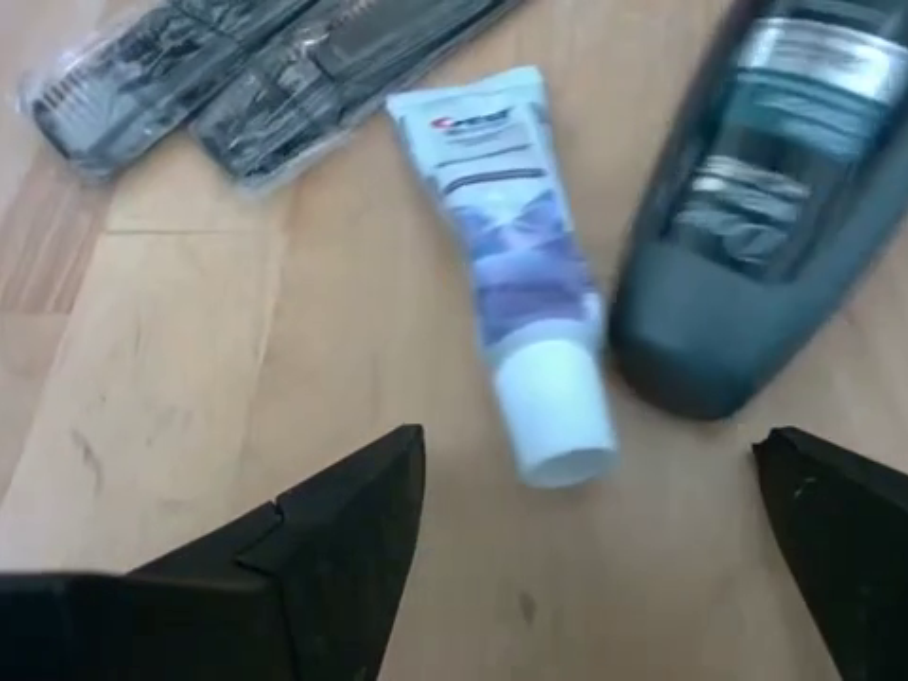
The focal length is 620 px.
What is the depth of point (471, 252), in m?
0.112
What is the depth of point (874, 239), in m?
0.096
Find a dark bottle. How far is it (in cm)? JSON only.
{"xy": [835, 55], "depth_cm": 9.3}
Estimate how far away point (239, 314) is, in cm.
12.6
